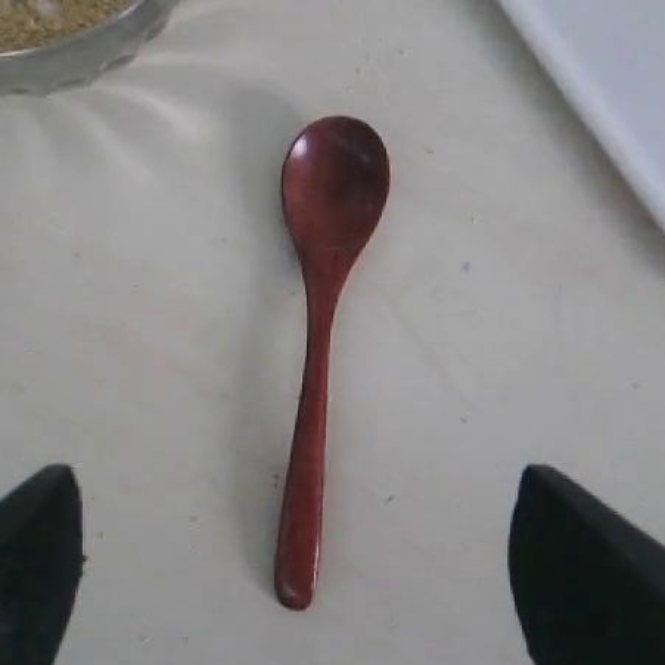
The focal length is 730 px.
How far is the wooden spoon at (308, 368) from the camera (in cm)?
26.7
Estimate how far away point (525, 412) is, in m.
0.27
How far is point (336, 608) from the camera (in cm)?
25.8
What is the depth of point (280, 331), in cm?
27.6
